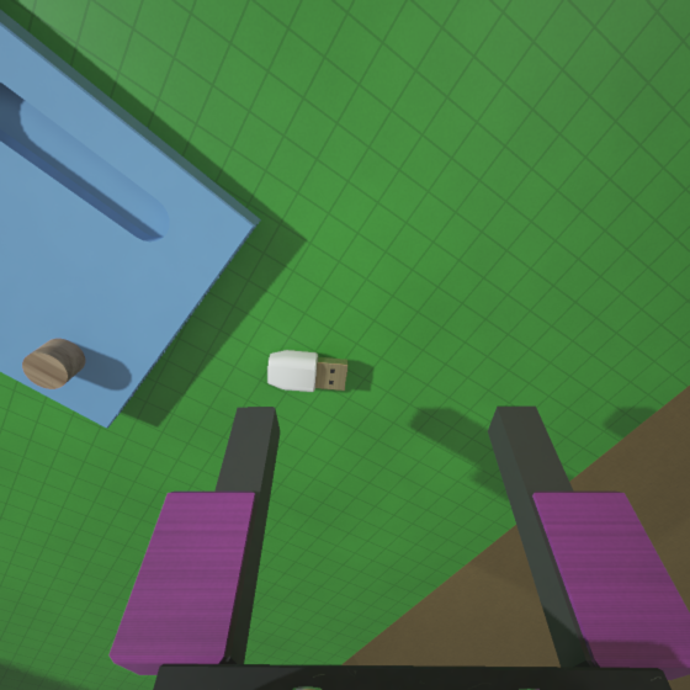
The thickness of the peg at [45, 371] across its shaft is 1.5 cm.
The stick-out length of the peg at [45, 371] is 1.1 cm.
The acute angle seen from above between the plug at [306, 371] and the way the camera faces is 82 degrees.
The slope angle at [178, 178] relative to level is 0 degrees.
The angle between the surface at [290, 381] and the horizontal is 1 degree.
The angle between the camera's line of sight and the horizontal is 63 degrees.
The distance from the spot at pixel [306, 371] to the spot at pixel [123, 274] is 7.0 cm.
